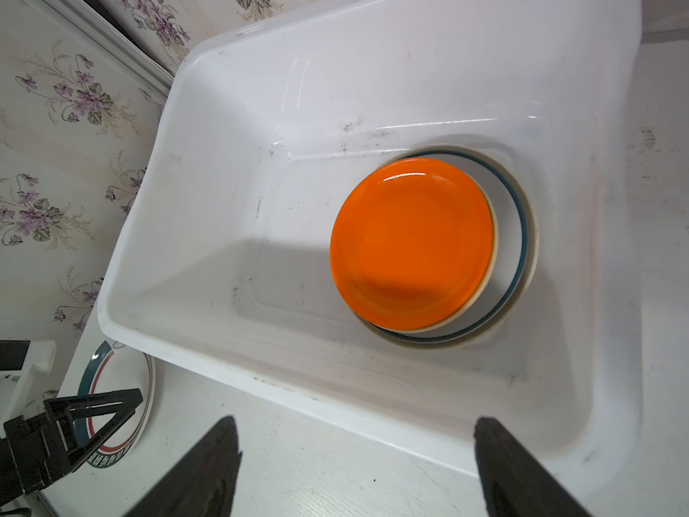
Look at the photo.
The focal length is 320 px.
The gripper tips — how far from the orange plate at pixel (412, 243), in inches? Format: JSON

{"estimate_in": 8.5}

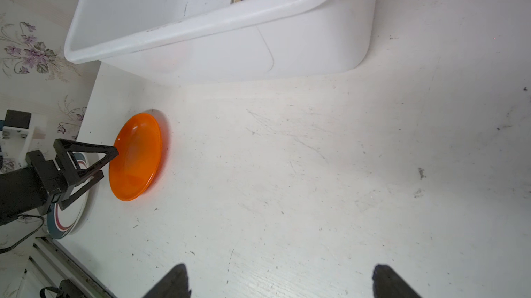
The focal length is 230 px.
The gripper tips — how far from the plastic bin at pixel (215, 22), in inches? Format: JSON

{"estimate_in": 6.6}

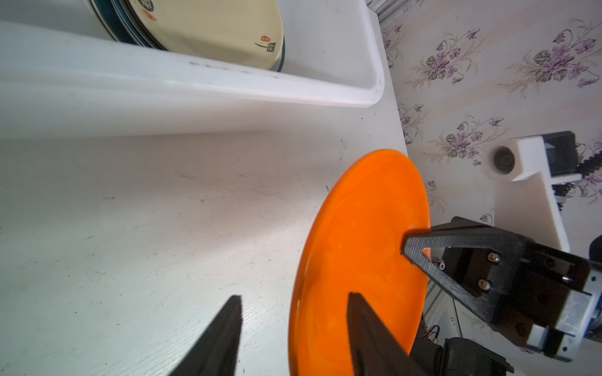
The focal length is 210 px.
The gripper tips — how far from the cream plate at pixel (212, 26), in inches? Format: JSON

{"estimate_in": 10.6}

